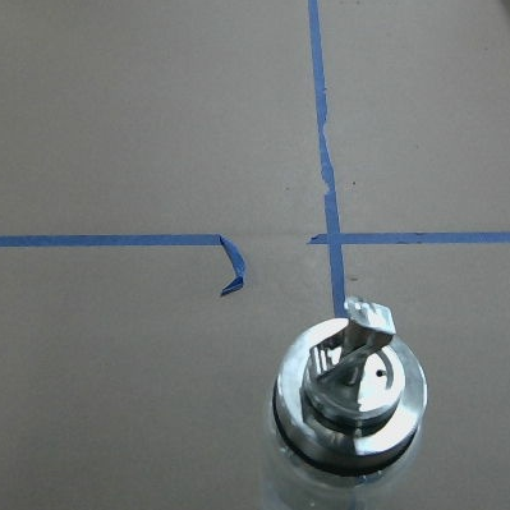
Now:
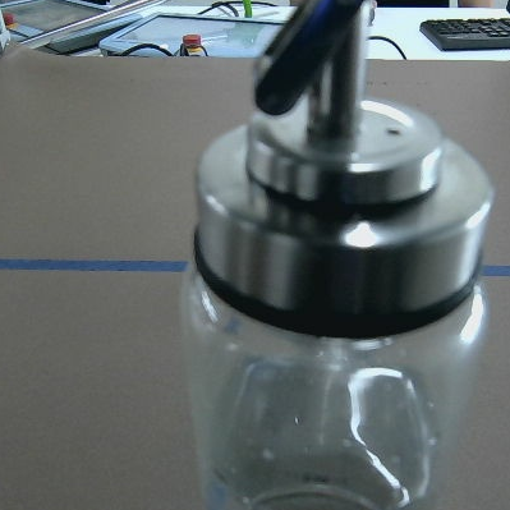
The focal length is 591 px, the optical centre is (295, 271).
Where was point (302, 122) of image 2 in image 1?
moved
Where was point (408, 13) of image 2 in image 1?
out of view
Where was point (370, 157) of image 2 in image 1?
moved
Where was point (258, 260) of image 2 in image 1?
moved
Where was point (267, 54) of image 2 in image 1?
moved
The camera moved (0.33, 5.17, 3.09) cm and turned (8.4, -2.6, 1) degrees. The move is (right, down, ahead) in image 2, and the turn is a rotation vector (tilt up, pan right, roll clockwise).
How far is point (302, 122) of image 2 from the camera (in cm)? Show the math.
In image 1: it moved, so can't triangulate
Depth: about 10.7 cm
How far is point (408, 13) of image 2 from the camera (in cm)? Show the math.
In image 1: out of view, so can't triangulate
Depth: about 123.6 cm
